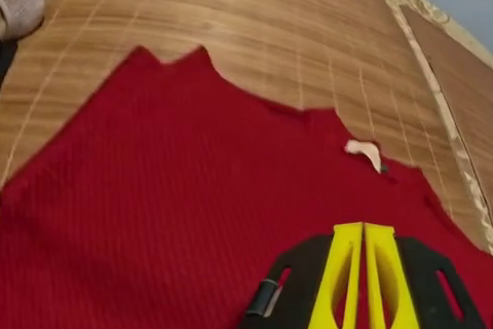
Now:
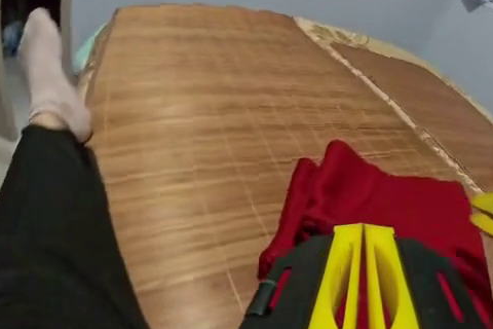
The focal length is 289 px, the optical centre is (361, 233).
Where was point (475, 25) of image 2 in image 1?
out of view
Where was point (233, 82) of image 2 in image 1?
[238, 1]
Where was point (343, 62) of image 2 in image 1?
[405, 28]
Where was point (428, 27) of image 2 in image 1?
out of view
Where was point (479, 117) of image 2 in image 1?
out of view
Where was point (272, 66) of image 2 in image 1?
out of view
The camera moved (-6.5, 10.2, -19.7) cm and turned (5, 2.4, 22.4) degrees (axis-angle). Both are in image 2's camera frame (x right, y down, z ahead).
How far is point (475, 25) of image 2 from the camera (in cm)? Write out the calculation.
Match in image 1: out of view, so can't triangulate
Estimated depth ≈ 210.0 cm
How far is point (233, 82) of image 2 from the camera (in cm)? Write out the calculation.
Match in image 1: (238, 1)
Lens distortion: too large to triangulate
Estimated depth ≈ 61.1 cm
